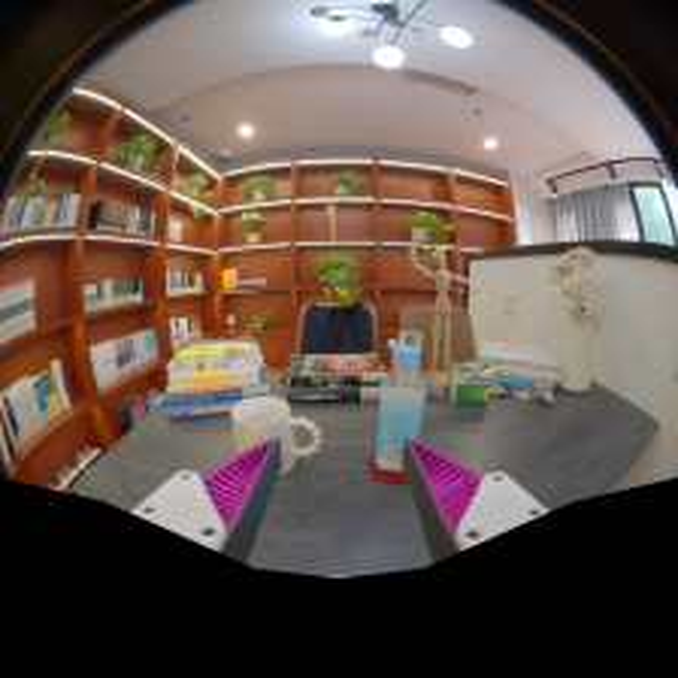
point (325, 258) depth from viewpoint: 7.9 feet.
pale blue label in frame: Yes.
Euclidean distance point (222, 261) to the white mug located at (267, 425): 8.9 feet.
